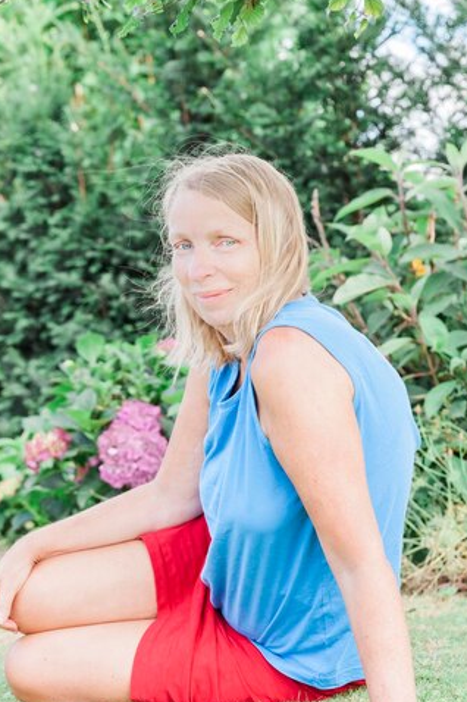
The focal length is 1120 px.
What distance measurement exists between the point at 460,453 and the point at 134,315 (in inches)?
94.2

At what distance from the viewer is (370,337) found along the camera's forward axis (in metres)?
4.45

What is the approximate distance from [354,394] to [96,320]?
3.96m

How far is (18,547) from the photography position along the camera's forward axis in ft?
9.17

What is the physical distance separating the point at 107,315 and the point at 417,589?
9.50 feet

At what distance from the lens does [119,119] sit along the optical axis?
6.42 meters

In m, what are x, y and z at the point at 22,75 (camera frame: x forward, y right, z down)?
(6.77, -1.27, -1.66)

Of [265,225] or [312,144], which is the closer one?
[265,225]

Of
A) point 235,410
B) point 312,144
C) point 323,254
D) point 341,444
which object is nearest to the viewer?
point 341,444

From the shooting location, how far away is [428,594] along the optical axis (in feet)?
12.1

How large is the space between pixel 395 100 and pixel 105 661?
11.7 feet

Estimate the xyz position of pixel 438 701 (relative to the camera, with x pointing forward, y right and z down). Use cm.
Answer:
(239, 44, 75)

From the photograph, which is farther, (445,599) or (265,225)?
(445,599)

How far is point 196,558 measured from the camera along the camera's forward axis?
281cm

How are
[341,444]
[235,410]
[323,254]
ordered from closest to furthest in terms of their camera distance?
[341,444]
[235,410]
[323,254]

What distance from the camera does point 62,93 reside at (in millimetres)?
6604

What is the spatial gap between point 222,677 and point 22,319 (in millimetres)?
3941

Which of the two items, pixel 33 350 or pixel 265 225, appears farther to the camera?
pixel 33 350

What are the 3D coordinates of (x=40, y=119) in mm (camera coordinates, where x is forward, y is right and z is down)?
(6546, -1126, -1349)

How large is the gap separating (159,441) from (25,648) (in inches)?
67.6

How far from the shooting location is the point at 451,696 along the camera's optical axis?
7.93 ft

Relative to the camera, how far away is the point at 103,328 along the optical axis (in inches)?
237

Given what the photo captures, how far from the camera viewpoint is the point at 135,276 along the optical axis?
6.11 meters
